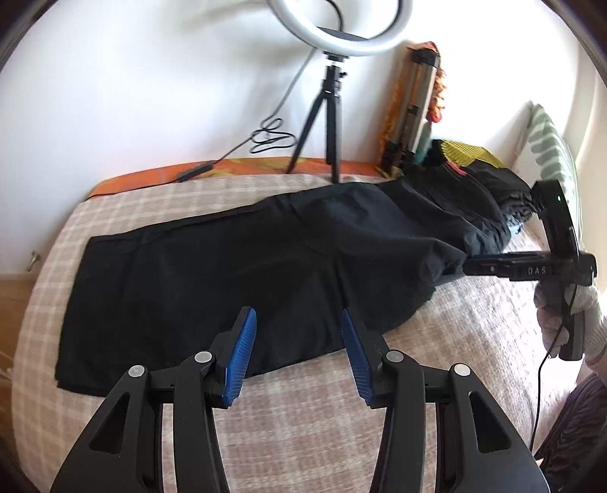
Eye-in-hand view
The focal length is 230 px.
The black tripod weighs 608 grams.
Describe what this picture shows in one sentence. A black gripper with blue pads reaches over a bed where dark clothing is spread out, while a gloved hand at the right holds a second black device.
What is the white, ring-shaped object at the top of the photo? A ring light
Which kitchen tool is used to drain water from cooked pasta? A colander
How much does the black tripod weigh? The black tripod weighs 608 grams.
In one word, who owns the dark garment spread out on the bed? Unknown
Give me the range from the camera to the spot at (429, 251). 0.216 m.
